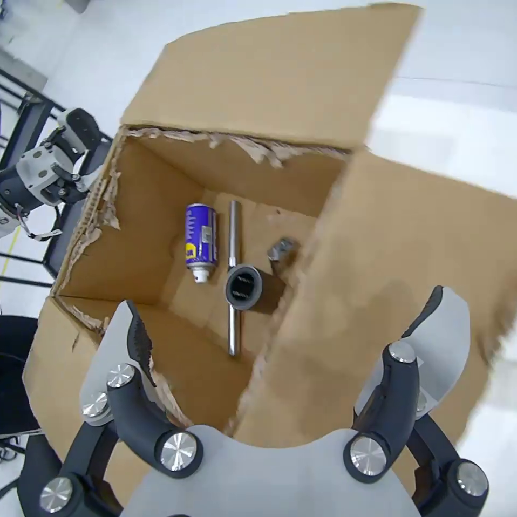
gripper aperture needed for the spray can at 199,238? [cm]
4.2 cm
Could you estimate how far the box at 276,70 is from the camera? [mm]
202 mm
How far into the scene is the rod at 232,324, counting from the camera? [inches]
14.2 in
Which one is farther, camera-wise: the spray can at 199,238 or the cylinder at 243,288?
the spray can
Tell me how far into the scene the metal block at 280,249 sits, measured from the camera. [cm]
33.3 cm
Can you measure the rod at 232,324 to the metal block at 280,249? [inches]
4.8 in
